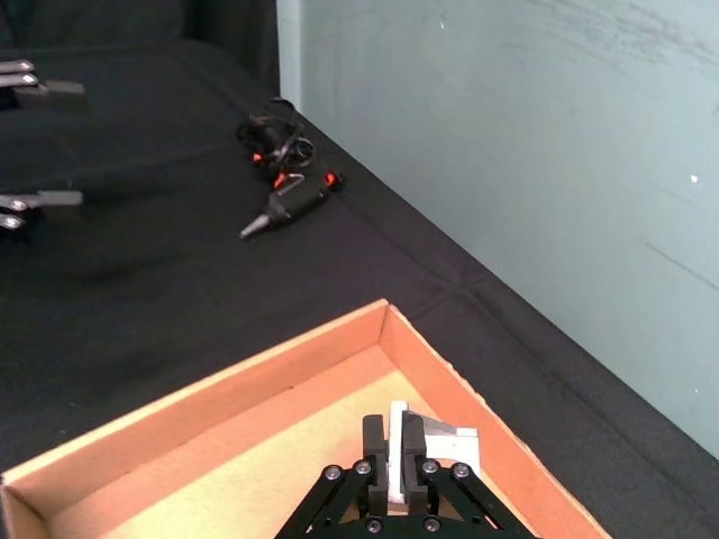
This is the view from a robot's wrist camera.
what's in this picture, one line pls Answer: A black gripper over an open cardboard box on black cloth, with a corded black tool lying behind it beside a pale blue-grey panel.
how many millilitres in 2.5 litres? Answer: 2500 mL
quick q: the point at (x=444, y=444) under 7 cm from the cam? Return a boolean. Answer: false
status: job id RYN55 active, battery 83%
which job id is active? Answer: The active job id is RYN55.
I'd like the distance from the camera to point (x=407, y=162). Measure in cm. Number only. Answer: 82.3
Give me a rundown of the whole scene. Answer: An open cardboard box sits at the bottom of the view on a black cloth, with a black gripper reaching over it. Further back is a black handheld tool with a metal tip, orange accents and a bundled cord, next to a pale blue-grey panel on the right. Some metallic finger-like parts poke in from the left edge.
How far into the scene is point (x=674, y=74), counting from the camera? Measure in cm. Number only. Answer: 44.5
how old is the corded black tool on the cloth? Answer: Can't tell from the photo.
